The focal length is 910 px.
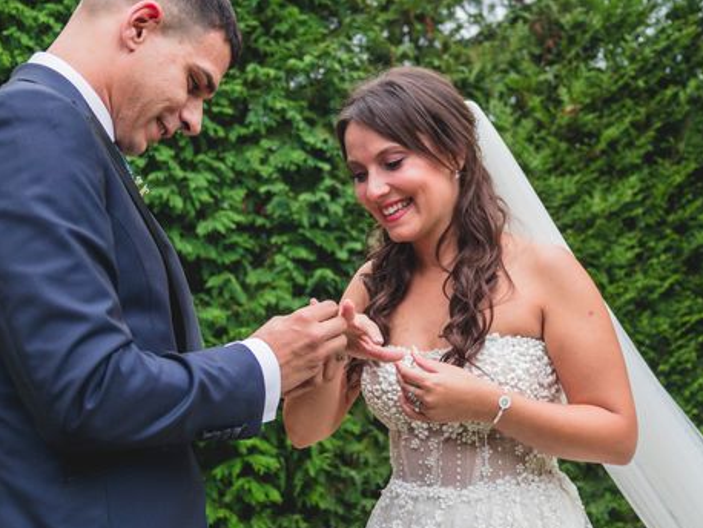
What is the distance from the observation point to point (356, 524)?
453 cm

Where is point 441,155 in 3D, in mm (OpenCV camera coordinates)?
(262, -317, 2694)

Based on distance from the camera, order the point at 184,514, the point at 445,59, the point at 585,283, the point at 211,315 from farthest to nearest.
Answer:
the point at 445,59 > the point at 211,315 > the point at 585,283 > the point at 184,514

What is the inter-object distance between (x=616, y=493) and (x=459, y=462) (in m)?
2.66

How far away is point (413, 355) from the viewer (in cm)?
236

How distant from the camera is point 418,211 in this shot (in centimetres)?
268

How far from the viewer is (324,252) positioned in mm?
4514

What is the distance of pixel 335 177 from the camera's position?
4557 millimetres

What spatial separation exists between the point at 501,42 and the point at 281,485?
8.76 feet

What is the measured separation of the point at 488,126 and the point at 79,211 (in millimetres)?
1854

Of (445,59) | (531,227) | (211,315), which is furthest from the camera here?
(445,59)

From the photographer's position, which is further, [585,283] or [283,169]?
[283,169]

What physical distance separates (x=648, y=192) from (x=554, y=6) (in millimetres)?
1165

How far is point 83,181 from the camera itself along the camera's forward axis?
4.98ft

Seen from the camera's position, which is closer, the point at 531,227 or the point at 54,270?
the point at 54,270

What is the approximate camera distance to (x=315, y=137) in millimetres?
4406

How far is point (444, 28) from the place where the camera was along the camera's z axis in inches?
198

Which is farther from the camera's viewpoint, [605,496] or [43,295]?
[605,496]

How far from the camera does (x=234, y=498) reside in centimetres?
428

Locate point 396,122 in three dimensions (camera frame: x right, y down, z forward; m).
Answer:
(0.13, -0.41, 2.63)

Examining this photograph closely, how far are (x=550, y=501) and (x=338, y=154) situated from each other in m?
2.34

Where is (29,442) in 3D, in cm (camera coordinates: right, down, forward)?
(-56, 31, 157)

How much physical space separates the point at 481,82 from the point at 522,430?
2.91m
